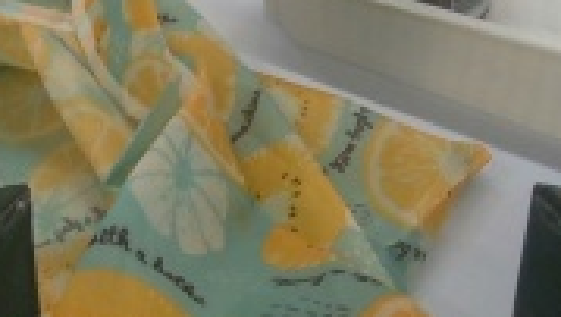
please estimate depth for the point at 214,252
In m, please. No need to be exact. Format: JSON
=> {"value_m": 0.17}
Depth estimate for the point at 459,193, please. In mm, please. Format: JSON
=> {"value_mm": 227}
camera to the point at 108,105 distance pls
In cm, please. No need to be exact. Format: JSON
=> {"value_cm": 21}
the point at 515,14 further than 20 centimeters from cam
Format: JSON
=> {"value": true}
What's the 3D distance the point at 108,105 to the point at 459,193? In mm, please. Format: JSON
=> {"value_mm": 117}
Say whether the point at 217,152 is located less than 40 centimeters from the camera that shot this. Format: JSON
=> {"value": true}
